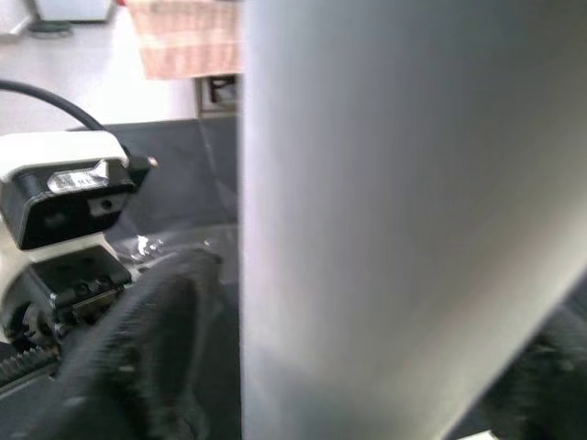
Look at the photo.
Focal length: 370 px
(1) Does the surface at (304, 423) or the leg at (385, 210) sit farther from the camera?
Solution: the surface at (304, 423)
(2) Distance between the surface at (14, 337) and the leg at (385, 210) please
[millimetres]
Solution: 200 mm
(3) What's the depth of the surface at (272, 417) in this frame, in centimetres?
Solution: 7.2 cm
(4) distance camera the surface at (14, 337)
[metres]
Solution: 0.174 m
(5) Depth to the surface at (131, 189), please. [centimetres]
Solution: 17.3 cm
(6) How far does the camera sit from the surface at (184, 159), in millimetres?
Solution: 379 mm
